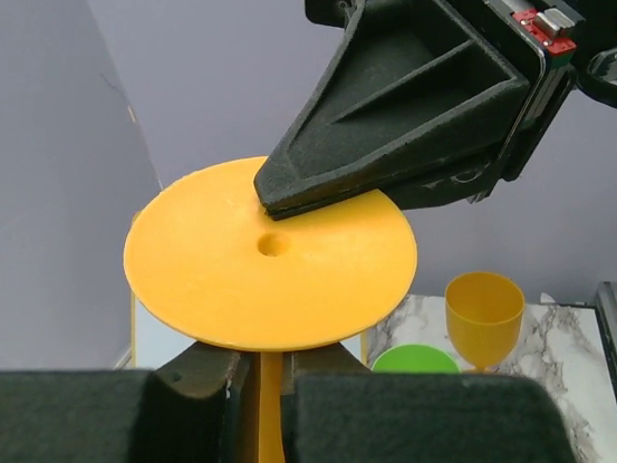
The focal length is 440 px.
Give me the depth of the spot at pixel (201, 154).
77.5 centimeters
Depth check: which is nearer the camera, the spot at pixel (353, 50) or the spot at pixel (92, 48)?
the spot at pixel (353, 50)
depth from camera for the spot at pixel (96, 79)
68.9 centimeters
